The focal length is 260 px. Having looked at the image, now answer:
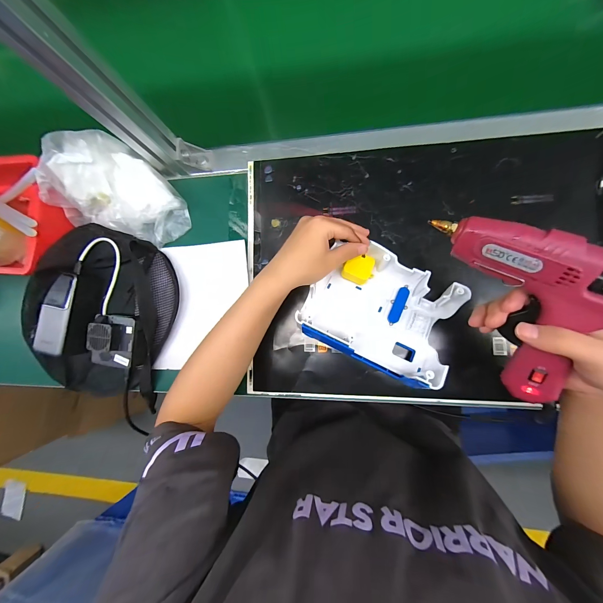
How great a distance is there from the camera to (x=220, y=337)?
0.992 ft

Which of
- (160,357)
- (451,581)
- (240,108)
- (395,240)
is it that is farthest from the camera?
(240,108)

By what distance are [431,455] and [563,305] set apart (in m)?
0.224

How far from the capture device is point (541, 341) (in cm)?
21.0

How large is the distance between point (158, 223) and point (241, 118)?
0.833m

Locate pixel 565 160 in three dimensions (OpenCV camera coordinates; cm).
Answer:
(34.6, -18.5, 34.2)

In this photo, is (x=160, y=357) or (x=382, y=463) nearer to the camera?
(x=382, y=463)

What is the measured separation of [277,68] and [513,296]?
113.1 centimetres

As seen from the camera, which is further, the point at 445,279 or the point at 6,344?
the point at 6,344

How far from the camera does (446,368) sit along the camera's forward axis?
297mm

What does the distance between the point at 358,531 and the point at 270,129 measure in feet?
4.021

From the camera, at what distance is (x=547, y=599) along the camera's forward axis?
18.5 cm

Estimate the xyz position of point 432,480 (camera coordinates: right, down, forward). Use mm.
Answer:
(138, 188, 275)

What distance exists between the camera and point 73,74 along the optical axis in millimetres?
253

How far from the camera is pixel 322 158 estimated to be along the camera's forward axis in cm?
39.4

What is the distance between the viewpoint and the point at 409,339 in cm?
34.5

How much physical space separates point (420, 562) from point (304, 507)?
96mm

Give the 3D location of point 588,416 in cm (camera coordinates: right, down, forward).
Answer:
(27.0, 10.8, 24.6)

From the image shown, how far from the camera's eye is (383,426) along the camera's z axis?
38.3 centimetres

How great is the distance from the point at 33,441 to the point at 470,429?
136.4 centimetres

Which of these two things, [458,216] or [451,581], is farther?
[458,216]

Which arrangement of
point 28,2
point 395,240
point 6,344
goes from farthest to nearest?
point 6,344
point 395,240
point 28,2

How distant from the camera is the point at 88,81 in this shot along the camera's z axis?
0.261m
